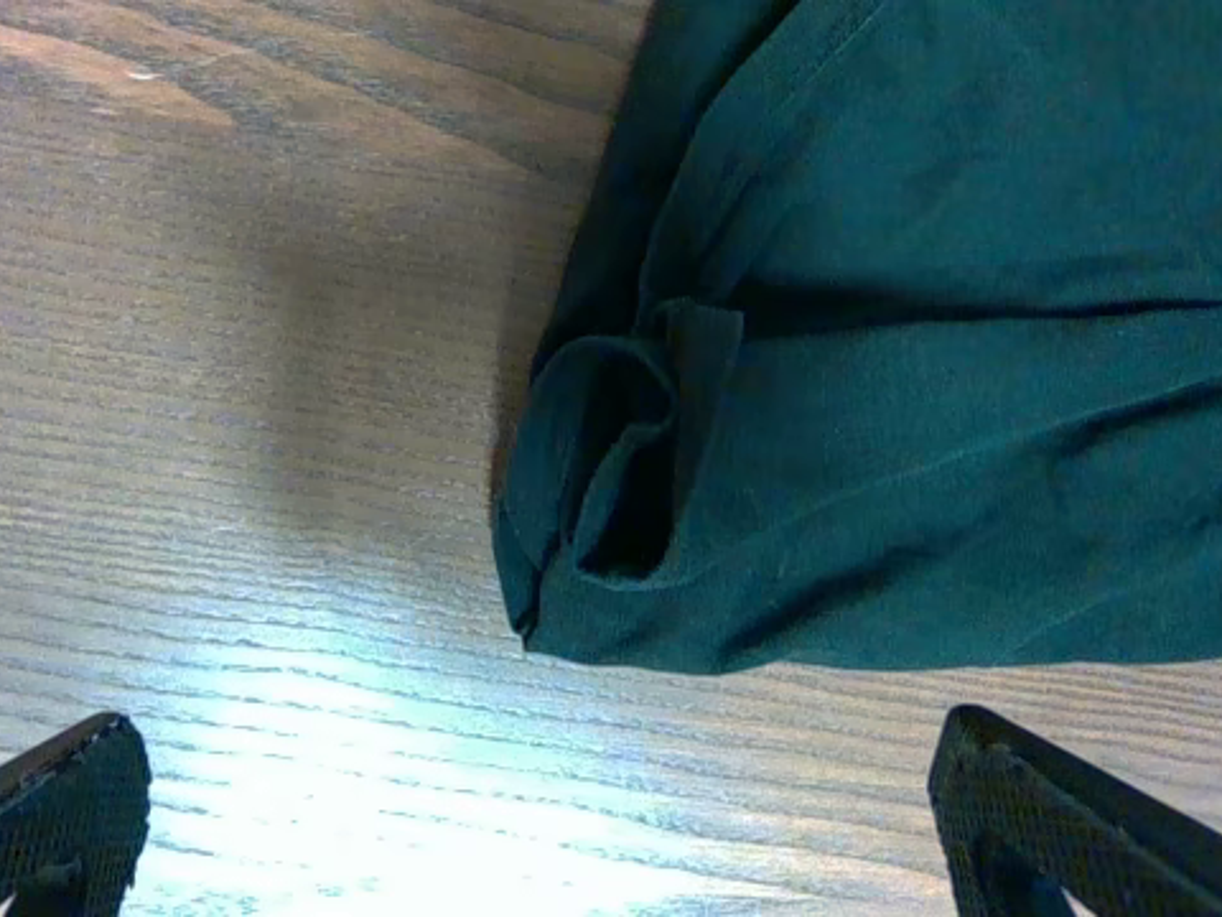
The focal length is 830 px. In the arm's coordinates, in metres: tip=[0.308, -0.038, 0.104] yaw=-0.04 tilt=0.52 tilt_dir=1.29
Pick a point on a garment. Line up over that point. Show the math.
Garment: at (927, 424)
Going straight down, the gripper lands at: (457, 613)
Gap right in the picture ≈ 0.120 m
Gap up in the picture ≈ 0.049 m
Picture right, in the arm's axes = (cos(yaw), sin(yaw)) = (cos(-0.04), sin(-0.04)) = (0.999, -0.040)
Picture up, in the arm's axes = (-sin(yaw), cos(yaw)) = (0.040, 0.999)
Move = gap right * picture right + gap up * picture up = 0.120 * (0.999, -0.040) + 0.049 * (0.040, 0.999) = (0.122, 0.044) m
New position = tip + move = (0.308, -0.038) + (0.122, 0.044) = (0.430, 0.006) m
Distance to move = sqrt(0.122^2 + 0.044^2) = 0.130 m
Lined up to begin with (within 0.02 m)? 0.130 >= 0.02, so no
